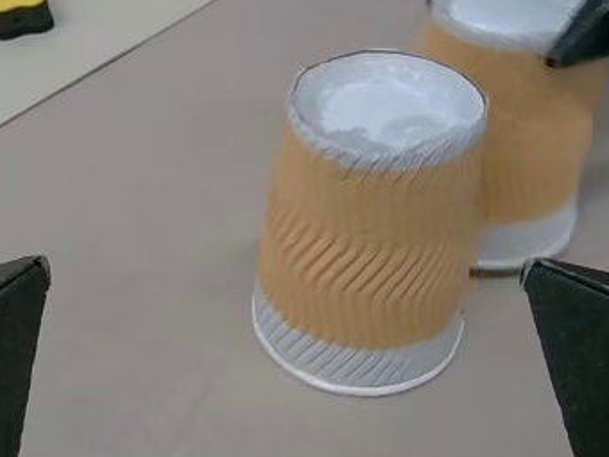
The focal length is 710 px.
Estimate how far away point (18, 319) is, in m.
0.091
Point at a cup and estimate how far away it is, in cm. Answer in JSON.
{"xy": [375, 194], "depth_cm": 18.0}
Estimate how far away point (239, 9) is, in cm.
41.8
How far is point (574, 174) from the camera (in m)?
0.241
